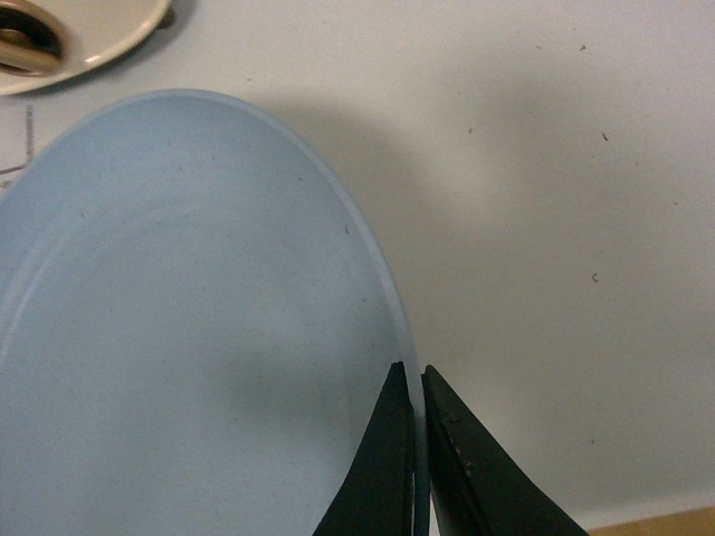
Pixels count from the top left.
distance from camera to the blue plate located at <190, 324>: 15 cm.
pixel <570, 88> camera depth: 20 cm.
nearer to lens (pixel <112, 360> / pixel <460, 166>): Pixel <112, 360>.
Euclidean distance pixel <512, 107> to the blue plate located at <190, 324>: 17 cm.
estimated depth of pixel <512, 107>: 20 cm.
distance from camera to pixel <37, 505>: 16 cm.
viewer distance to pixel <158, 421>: 15 cm.
